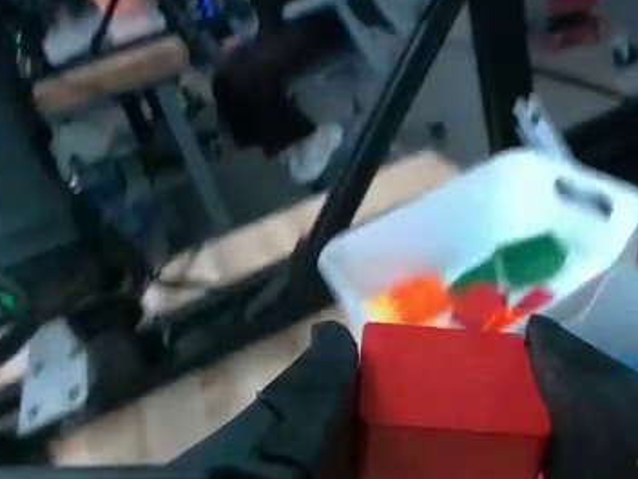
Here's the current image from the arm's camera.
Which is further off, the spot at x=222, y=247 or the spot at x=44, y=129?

spot at x=222, y=247

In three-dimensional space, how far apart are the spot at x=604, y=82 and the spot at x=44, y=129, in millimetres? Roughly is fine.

2303

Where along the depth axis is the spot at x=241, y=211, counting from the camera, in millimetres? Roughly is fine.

2008

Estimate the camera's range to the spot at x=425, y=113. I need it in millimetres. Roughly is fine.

447

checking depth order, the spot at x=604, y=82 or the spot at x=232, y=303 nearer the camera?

spot at x=232, y=303

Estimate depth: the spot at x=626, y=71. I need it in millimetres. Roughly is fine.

2266

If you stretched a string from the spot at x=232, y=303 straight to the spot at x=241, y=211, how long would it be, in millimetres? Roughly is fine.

1527

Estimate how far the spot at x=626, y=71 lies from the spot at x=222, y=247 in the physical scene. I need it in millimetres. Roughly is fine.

2237

